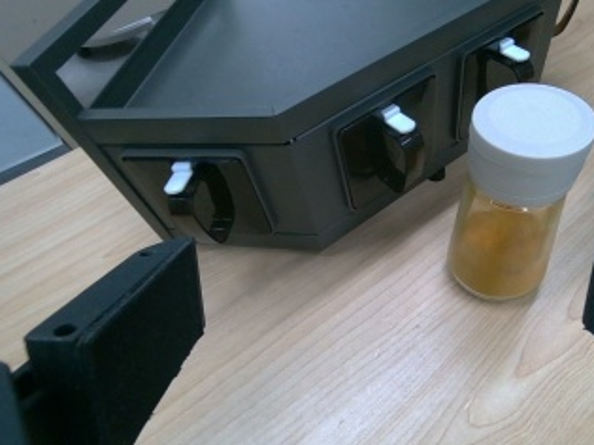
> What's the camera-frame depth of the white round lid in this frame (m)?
0.190
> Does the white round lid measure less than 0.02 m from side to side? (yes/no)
no
